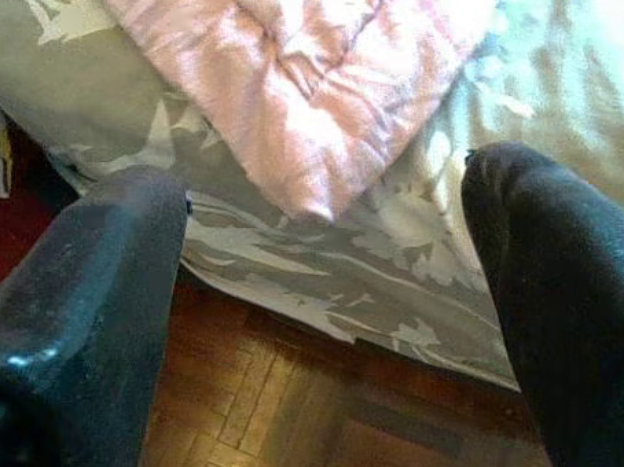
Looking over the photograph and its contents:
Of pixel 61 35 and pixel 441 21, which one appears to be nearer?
pixel 441 21

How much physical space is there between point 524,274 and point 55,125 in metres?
0.28

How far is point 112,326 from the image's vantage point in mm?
60

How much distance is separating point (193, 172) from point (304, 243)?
71 millimetres

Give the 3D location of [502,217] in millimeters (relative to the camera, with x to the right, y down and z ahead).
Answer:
(29, -2, 83)

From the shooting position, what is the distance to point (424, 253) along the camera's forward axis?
25.5cm

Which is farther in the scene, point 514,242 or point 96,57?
point 96,57

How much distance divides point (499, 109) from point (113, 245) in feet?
0.61

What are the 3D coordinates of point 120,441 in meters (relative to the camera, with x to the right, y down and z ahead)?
(-0.023, 0.025, 0.066)

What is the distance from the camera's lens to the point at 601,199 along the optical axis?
6.9 cm

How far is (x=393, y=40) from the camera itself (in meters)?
0.20

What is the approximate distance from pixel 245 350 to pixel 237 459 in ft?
0.39

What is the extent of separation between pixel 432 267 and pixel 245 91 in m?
0.12

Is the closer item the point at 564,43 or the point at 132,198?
the point at 132,198

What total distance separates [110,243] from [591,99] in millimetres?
200

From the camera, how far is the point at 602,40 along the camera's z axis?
8.26 inches

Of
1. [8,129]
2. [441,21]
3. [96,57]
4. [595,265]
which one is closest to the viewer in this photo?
[595,265]

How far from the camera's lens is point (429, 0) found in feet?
0.67

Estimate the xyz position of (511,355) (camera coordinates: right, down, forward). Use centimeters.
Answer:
(3.0, 1.9, 8.2)

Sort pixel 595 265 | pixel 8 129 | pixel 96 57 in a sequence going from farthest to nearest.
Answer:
pixel 8 129 → pixel 96 57 → pixel 595 265

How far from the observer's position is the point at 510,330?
0.08m

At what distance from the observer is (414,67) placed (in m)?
0.20

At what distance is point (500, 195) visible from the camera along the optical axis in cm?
8.3
